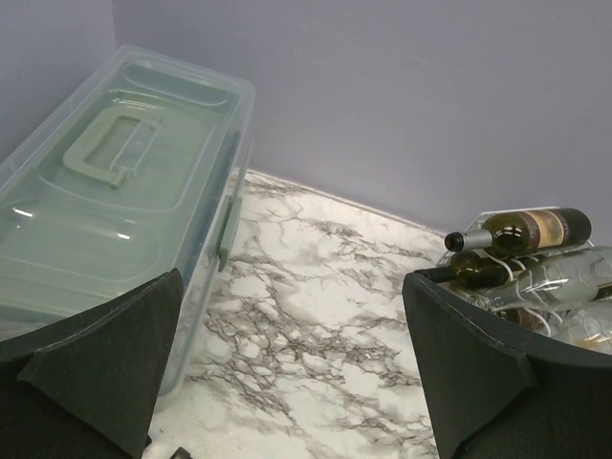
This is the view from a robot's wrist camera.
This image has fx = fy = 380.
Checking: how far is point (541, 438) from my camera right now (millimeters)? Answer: 65 millimeters
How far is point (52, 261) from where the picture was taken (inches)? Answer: 11.1 inches
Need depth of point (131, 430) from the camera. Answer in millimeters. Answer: 107 millimeters
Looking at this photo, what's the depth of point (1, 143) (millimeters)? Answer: 414 millimeters
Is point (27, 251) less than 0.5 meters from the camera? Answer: yep
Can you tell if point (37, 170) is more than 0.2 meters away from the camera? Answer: yep
